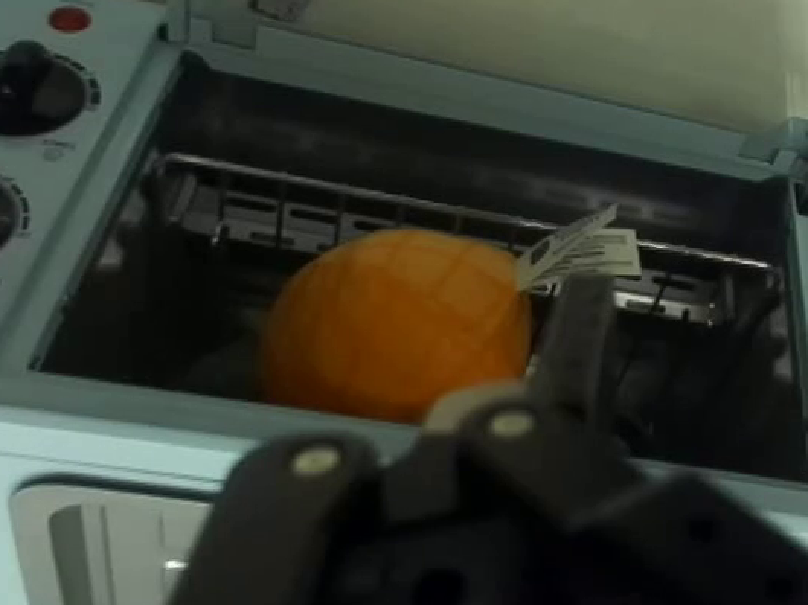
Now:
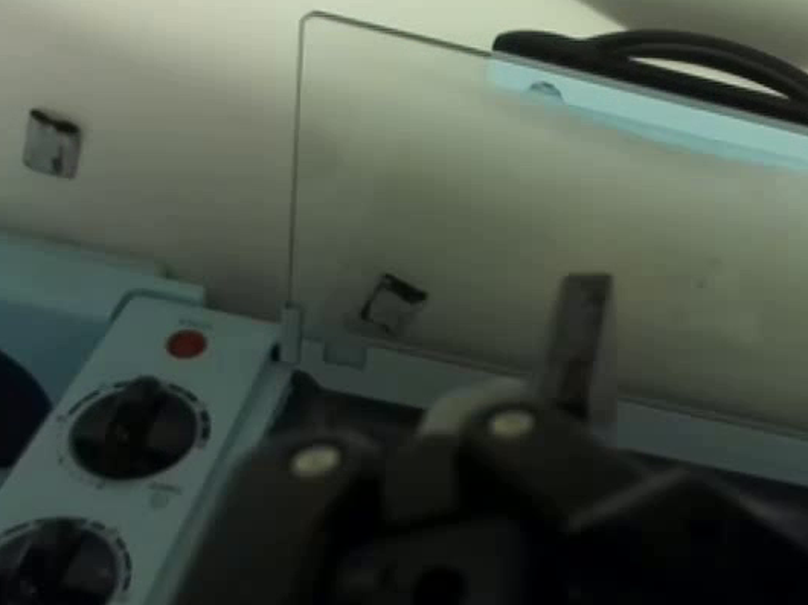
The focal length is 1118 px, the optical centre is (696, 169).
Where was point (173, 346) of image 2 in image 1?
[55, 21]
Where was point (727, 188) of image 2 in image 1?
out of view
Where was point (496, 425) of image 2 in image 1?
on the gripper
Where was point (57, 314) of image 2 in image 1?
out of view
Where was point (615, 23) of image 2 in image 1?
out of view
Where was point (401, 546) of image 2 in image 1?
on the gripper
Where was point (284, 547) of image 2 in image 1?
on the gripper
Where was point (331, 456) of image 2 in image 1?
on the gripper
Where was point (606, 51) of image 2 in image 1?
out of view
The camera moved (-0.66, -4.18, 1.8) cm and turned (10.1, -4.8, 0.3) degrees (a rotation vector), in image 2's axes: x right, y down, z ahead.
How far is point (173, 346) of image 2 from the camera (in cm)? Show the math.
Match in image 1: (55, 21)
Lens distortion: small
With the camera's turn undone = (55, 21) rotated by (-10.1, 4.8, -0.3) degrees = (178, 224)
Disparity in y = 224 − 346 = -122 px
Pixels from centre = 224 − 169 = 55 px
Depth = (focal length × move down − pixels from centre × move ahead) / disparity = (1118 × (-4.18) − 55 × 1.8) / (-122) = (-4673.24 − 99) / (-122) = -4772.24 / (-122) = 39.1 cm
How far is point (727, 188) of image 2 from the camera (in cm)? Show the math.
Match in image 1: out of view, so can't triangulate
Estimated depth ≈ 39.8 cm
